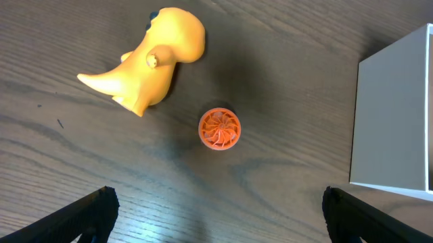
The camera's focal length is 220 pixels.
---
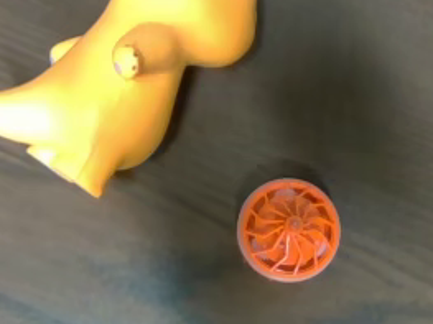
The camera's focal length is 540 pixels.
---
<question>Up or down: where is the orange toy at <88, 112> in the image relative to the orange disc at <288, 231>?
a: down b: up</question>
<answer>b</answer>
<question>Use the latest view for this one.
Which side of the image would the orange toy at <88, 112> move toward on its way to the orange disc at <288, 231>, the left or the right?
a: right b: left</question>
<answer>a</answer>
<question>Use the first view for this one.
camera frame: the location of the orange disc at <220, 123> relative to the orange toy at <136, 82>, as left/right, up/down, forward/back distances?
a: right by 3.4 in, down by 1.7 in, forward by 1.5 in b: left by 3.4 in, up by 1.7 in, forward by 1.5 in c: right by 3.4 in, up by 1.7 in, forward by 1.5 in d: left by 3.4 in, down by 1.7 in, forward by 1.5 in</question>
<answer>a</answer>
